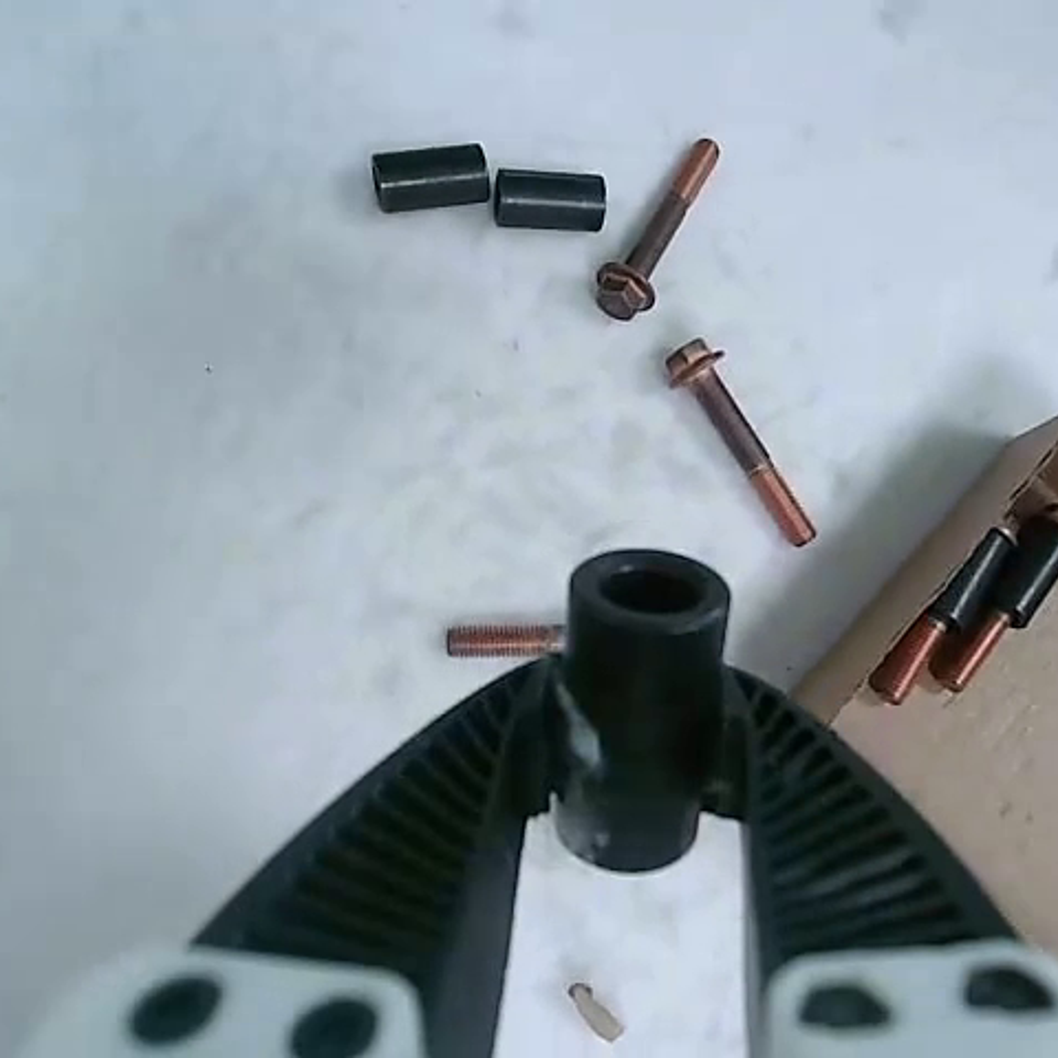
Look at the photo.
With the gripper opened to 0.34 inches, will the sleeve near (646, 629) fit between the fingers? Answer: no
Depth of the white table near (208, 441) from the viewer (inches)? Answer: About 11.1 inches.
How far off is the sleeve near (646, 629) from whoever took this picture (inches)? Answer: That's 4.4 inches.
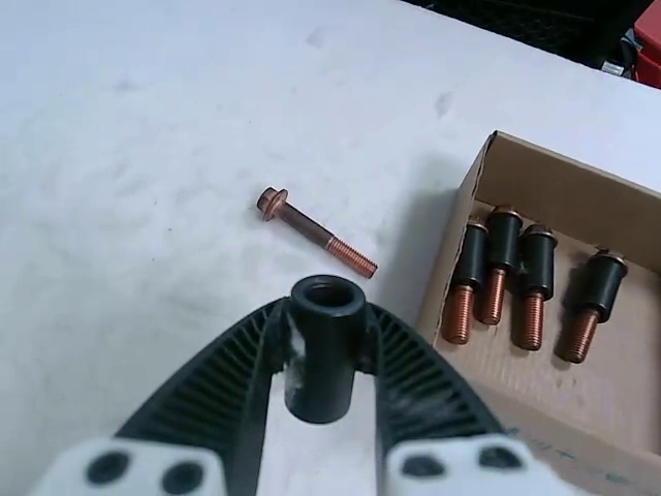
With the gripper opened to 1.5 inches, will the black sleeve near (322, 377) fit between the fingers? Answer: yes
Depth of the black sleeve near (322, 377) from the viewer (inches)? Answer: About 4.8 inches.
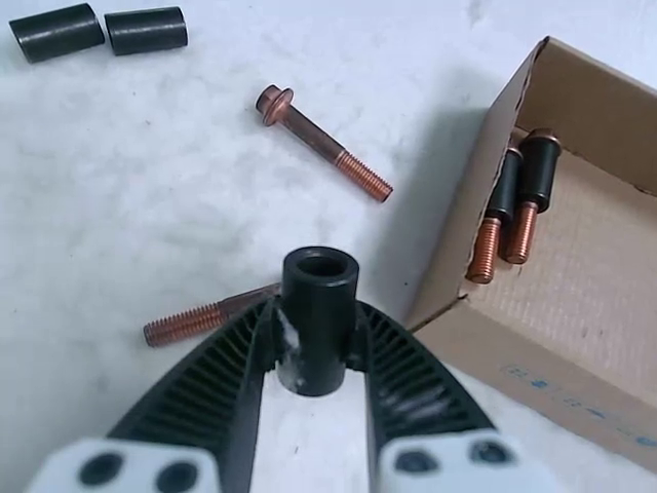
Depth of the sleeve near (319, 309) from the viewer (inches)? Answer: About 4.6 inches.
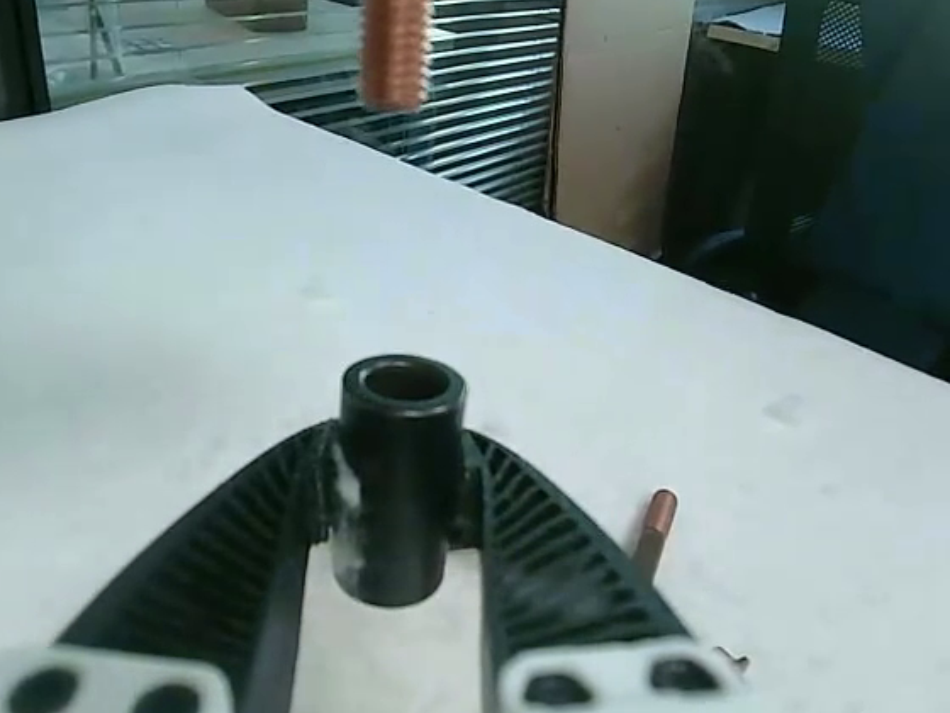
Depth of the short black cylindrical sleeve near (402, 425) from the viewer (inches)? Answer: About 4.7 inches.
